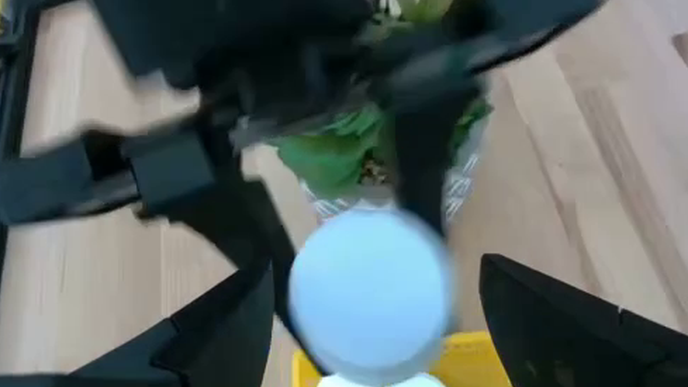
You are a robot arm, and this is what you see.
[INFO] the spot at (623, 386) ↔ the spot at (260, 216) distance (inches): 4.4
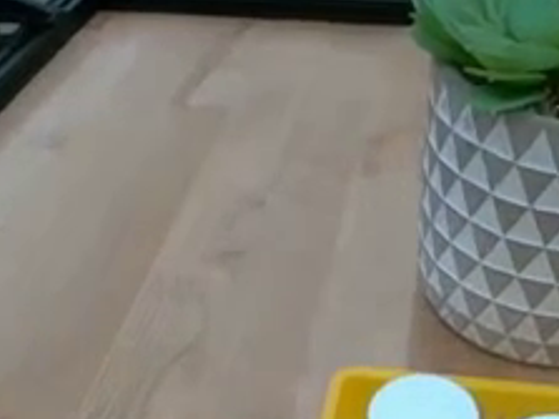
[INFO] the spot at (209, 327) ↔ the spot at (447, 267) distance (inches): 4.7
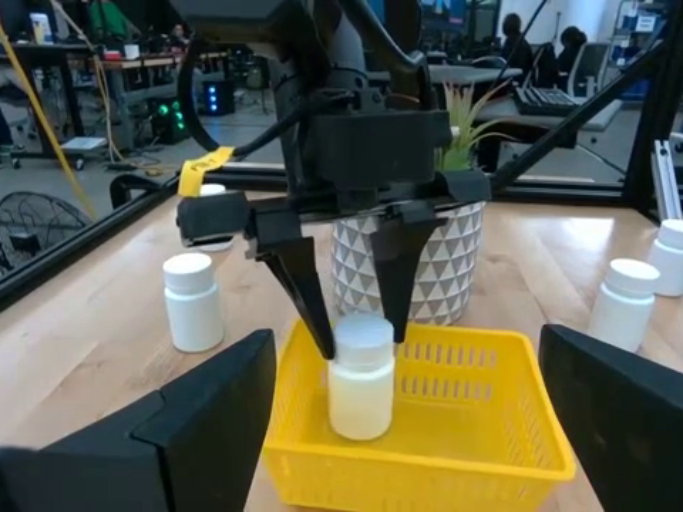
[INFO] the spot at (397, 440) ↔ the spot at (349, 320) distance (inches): 3.3
